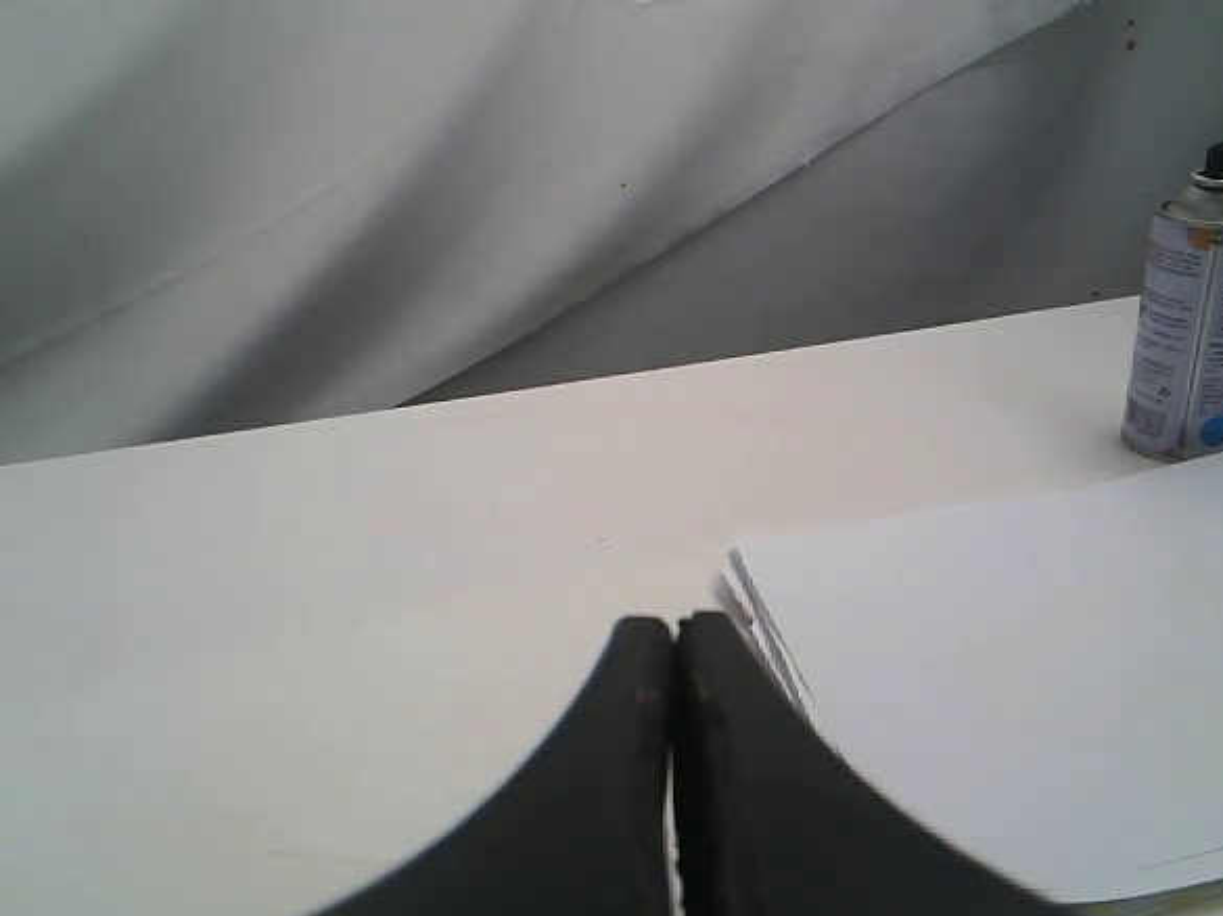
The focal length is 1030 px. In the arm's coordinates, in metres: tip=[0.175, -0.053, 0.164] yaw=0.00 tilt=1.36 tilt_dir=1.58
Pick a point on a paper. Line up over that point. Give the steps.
Paper: pixel (1048, 670)
Going straight down, the gripper lands: below the picture
Offset right in the picture ≈ 0.141 m
Offset up in the picture ≈ 0.221 m
Picture right, in the arm's axes = (cos(yaw), sin(yaw)) = (cos(0.00), sin(0.00)) = (1.000, 0.000)
Picture up, in the arm's axes = (-sin(yaw), cos(yaw)) = (0.000, 1.000)
Move = offset right * picture right + offset up * picture up = 0.141 * (1.000, 0.000) + 0.221 * (0.000, 1.000) = (0.141, 0.221) m
Goal = tip + move = (0.175, -0.053) + (0.141, 0.221) = (0.316, 0.168) m
Distance to move = sqrt(0.141^2 + 0.221^2) = 0.262 m
Lined up to begin with (within 0.02 m)? 0.262 >= 0.02, so no
